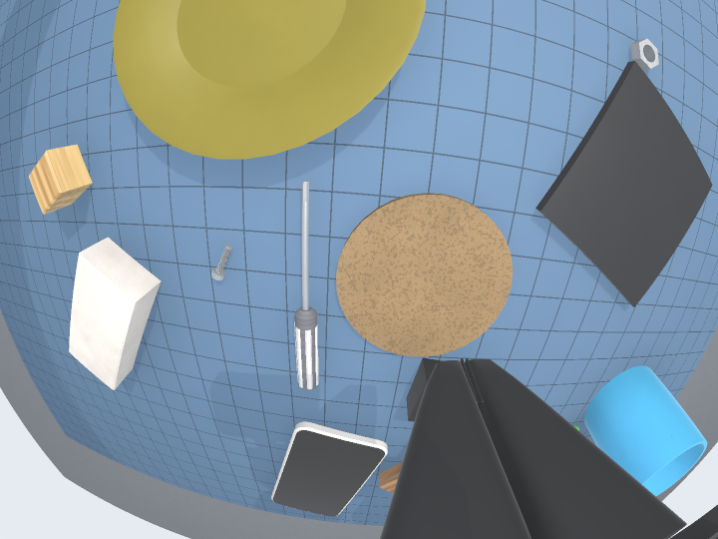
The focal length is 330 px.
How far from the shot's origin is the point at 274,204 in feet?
0.527

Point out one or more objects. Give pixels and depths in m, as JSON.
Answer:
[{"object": "tile", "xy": [629, 187], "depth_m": 0.135}, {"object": "phone", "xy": [325, 468], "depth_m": 0.237}, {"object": "bolt", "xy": [221, 265], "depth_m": 0.170}, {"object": "block", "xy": [110, 310], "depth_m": 0.159}, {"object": "coaster", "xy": [424, 274], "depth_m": 0.167}, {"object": "nut", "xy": [648, 53], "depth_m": 0.104}]

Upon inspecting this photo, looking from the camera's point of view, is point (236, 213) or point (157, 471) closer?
point (236, 213)

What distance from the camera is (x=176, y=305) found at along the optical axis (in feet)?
0.625

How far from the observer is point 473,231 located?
6.13 inches

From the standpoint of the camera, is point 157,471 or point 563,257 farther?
point 157,471

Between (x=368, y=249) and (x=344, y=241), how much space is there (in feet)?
0.043

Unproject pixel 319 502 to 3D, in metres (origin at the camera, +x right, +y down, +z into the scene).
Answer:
(-0.039, 0.229, 0.266)

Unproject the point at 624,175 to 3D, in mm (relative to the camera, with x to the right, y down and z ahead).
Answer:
(145, -51, 133)

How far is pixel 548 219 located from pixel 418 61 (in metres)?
0.102

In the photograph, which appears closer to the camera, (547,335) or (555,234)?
(555,234)

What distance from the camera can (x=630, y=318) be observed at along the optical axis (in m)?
0.175

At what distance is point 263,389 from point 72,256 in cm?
18.0

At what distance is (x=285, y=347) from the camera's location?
0.196m

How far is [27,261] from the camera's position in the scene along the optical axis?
0.189 meters

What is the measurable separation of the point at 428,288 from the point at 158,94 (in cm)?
17.3

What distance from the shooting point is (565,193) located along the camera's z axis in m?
0.141

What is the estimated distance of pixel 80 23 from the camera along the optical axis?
11.4 centimetres
